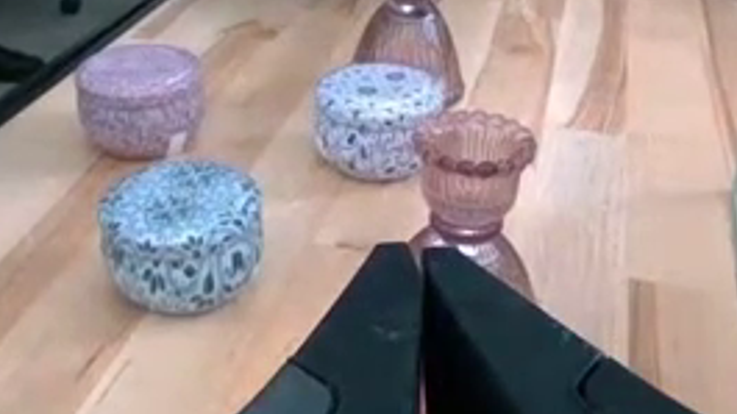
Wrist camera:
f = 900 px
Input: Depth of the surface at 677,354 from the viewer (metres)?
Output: I'd say 0.342 m.
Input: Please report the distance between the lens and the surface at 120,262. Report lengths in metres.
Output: It's about 0.337 m away.
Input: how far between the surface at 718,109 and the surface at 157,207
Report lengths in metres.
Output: About 0.334 m apart.
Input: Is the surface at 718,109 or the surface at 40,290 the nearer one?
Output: The closer one is the surface at 40,290.
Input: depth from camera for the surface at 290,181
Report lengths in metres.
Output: Close to 0.438 m.
